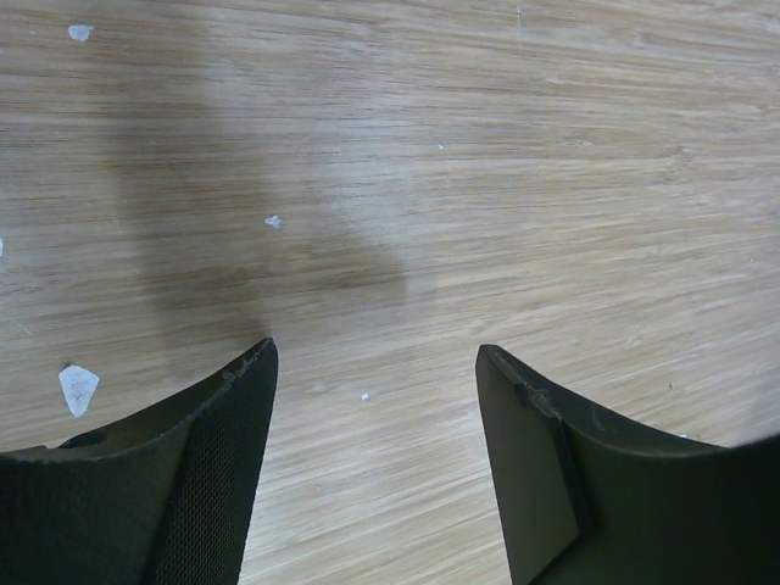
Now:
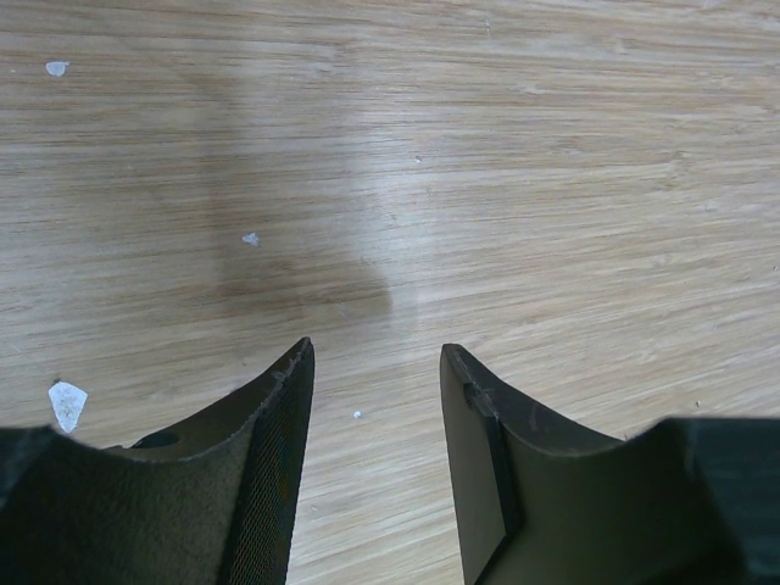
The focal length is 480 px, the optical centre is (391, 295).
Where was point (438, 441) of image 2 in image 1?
[439, 422]
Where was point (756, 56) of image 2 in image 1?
[757, 57]
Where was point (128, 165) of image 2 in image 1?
[152, 140]
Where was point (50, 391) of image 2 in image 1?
[61, 375]
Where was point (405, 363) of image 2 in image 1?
[414, 347]
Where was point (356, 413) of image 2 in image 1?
[364, 396]
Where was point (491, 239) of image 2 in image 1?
[503, 227]
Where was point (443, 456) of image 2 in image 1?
[445, 437]
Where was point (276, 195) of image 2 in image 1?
[301, 177]
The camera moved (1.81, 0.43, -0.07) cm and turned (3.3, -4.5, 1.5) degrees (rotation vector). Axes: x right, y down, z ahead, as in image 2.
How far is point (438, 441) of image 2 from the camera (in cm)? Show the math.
In image 1: (439, 422)
Lens distortion: small
With the camera's turn undone = (439, 422) rotated by (-3.3, 4.5, -1.5) degrees = (482, 452)
Disparity in x = 482 − 438 = 44 px
Pixels from centre = 482 − 391 = 91 px
Depth = (focal length × move right − pixels from centre × move ahead) ÷ disparity = (480 × 1.81 − 91 × (-0.07)) ÷ 44 = (868.8 − (-6.37)) ÷ 44 = 875.17 ÷ 44 = 19.9 cm
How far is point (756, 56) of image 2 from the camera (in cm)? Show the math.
In image 1: (757, 57)
Lens distortion: small
With the camera's turn undone = (757, 57) rotated by (-3.3, 4.5, -1.5) degrees = (802, 66)
Disparity in x = 802 − 756 = 46 px
Pixels from centre = 802 − 391 = 411 px
Depth = (focal length × move right − pixels from centre × move ahead) ÷ disparity = (480 × 1.81 − 411 × (-0.07)) ÷ 46 = (868.8 − (-28.77)) ÷ 46 = 897.57 ÷ 46 = 19.5 cm
